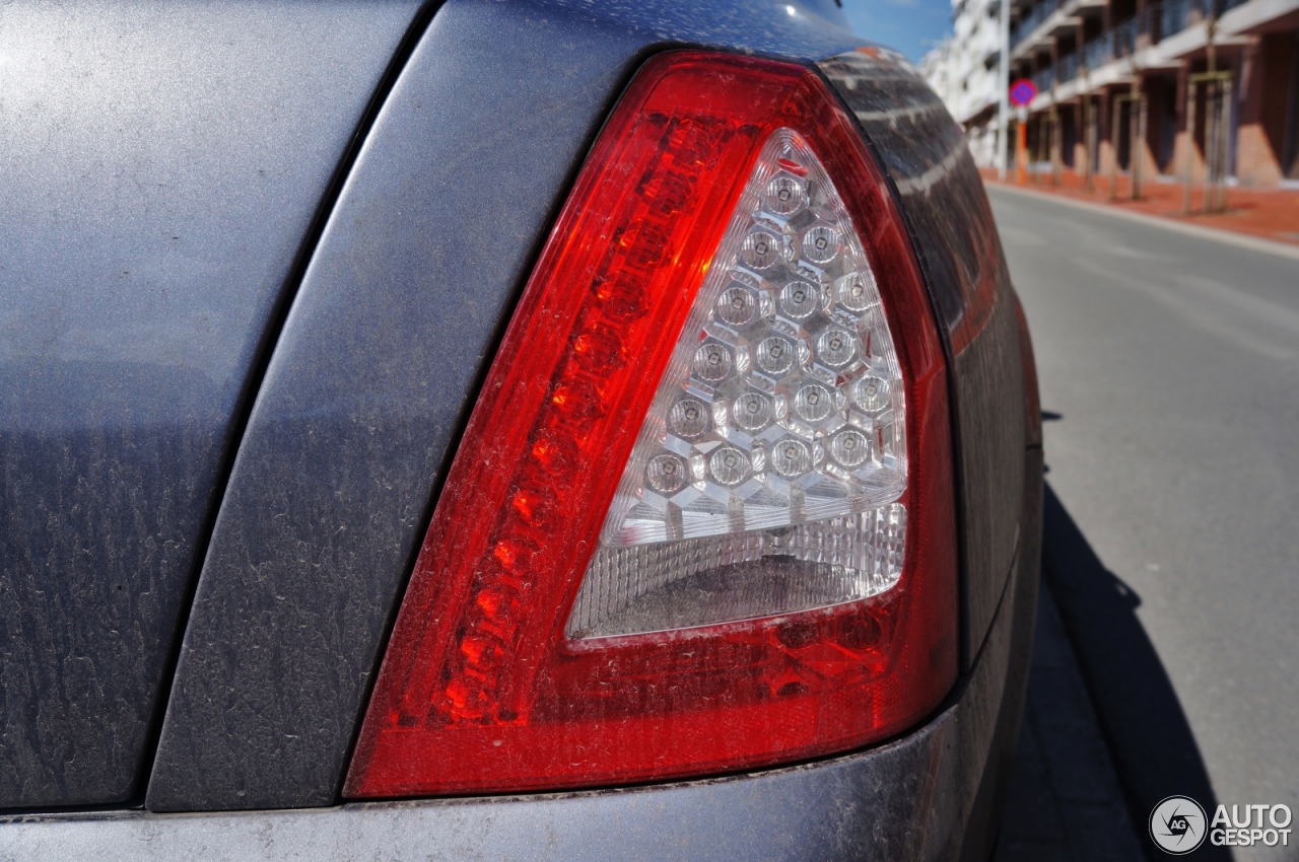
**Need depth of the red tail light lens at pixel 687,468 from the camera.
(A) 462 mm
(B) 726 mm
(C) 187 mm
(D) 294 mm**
(B) 726 mm

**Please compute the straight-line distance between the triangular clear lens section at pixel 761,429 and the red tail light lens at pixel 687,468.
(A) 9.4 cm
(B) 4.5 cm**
(B) 4.5 cm

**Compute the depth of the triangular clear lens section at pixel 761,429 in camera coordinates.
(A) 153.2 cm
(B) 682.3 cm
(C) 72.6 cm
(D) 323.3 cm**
(C) 72.6 cm

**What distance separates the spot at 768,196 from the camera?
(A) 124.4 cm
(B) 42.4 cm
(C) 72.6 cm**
(C) 72.6 cm

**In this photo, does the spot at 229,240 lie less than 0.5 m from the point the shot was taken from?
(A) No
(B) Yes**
(A) No

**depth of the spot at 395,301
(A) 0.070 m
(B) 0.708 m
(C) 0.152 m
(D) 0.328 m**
(B) 0.708 m

